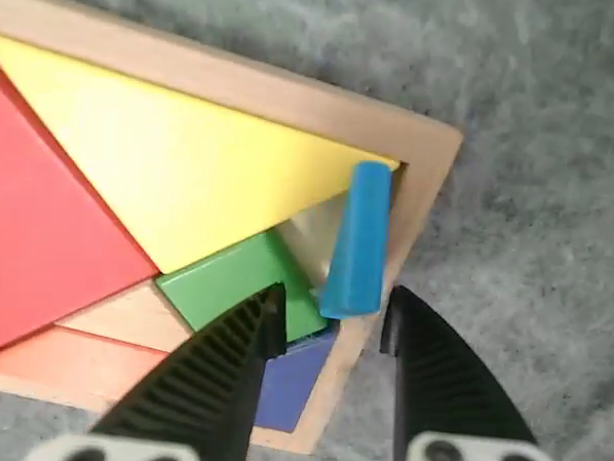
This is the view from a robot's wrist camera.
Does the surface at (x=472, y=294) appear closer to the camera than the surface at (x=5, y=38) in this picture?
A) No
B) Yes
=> A
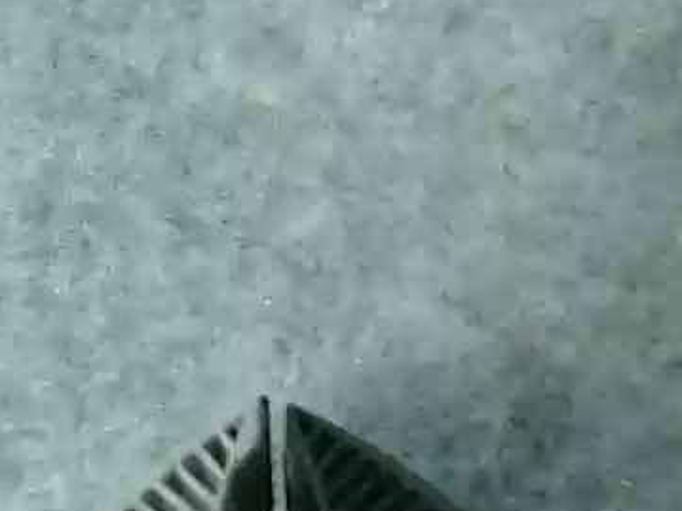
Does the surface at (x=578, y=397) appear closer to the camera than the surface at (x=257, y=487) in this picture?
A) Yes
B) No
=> B
